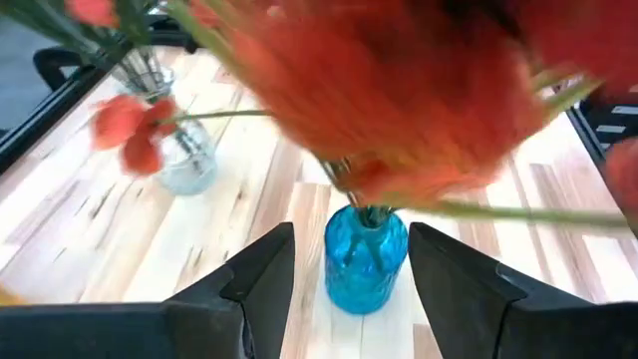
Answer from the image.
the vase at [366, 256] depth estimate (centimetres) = 23.1
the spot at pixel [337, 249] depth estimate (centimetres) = 23.7
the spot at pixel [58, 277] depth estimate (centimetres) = 30.7
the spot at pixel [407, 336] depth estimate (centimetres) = 27.0
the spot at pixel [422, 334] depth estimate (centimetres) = 27.1
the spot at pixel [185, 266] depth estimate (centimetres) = 31.3
